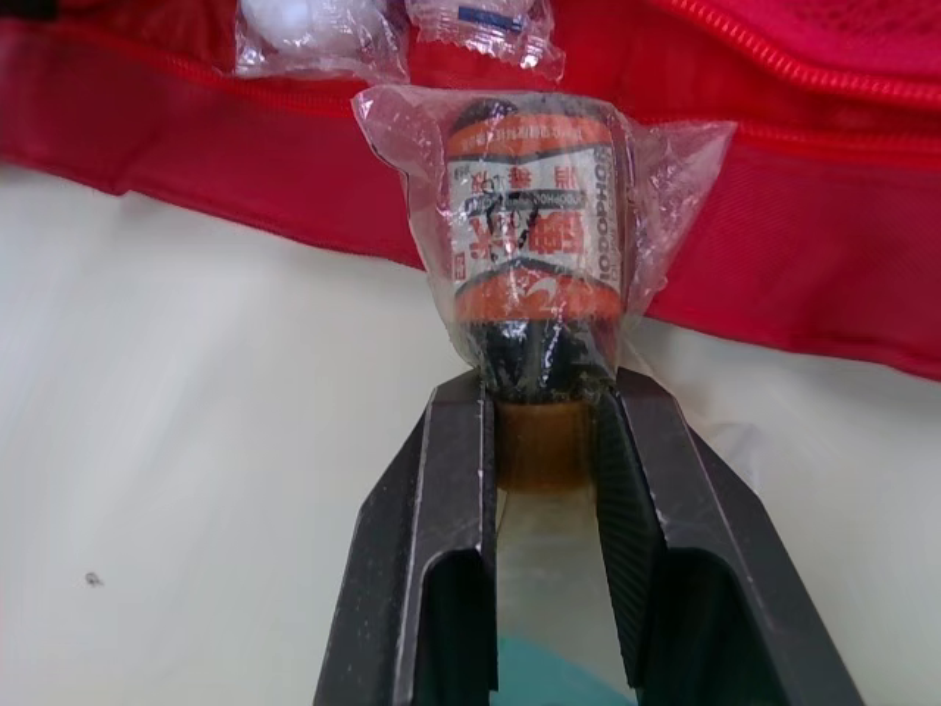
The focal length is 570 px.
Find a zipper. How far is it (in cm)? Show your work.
Pixel: (906, 91)
Opposite edges: (698, 24), (929, 107)
Apparent span = √((929 − 698)² + (107 − 24)²) = 245 px
True span ≈ 3.9 cm
Distance from the camera = focal length × true span ÷ apparent span = 570 × 3.9 ÷ 245 = 9.1 cm
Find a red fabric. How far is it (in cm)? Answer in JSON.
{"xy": [812, 250], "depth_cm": 9.5}
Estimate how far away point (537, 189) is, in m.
0.082
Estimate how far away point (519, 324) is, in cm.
8.1
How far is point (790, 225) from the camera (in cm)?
9.6
